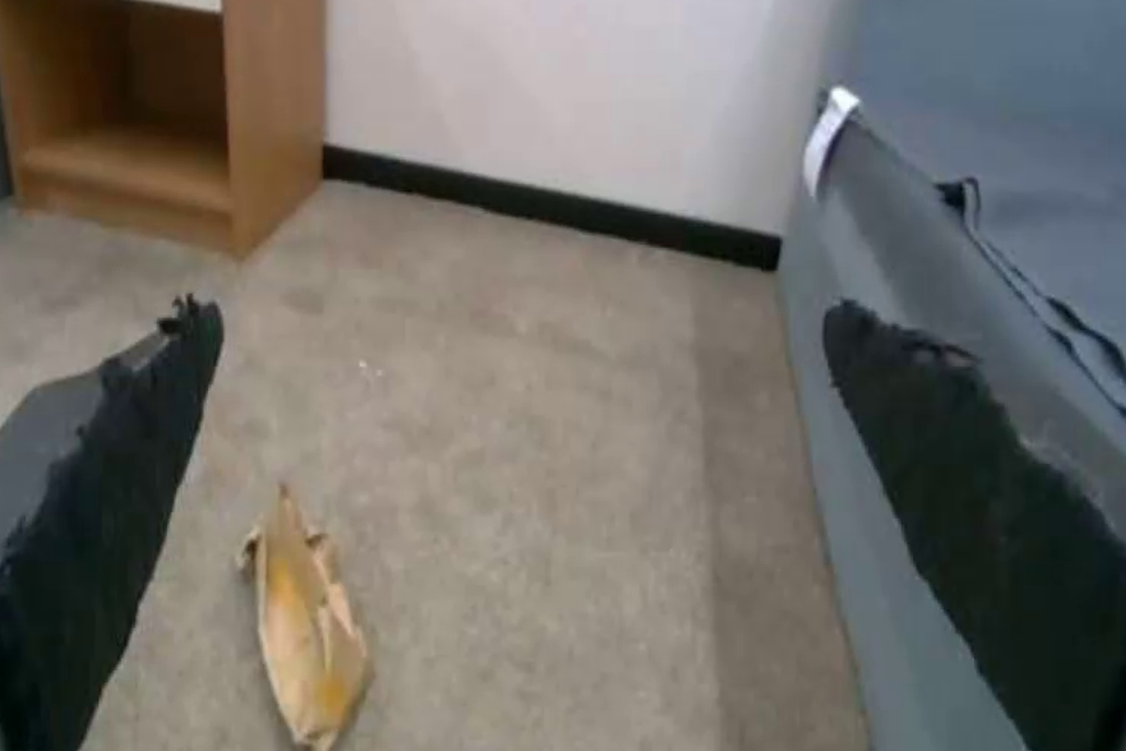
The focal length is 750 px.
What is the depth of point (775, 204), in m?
1.23
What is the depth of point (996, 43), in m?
0.92
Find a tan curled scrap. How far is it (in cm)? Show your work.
Pixel: (306, 622)
Endpoints: (258, 636), (353, 609)
Apparent size = sqrt((353 - 258)^2 + (636 - 609)^2) = 99 px
Actual size ≈ 7.6 cm
Depth = focal length * actual size / apparent size = 750 * 7.6 / 99 = 57.6 cm
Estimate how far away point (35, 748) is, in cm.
7.4
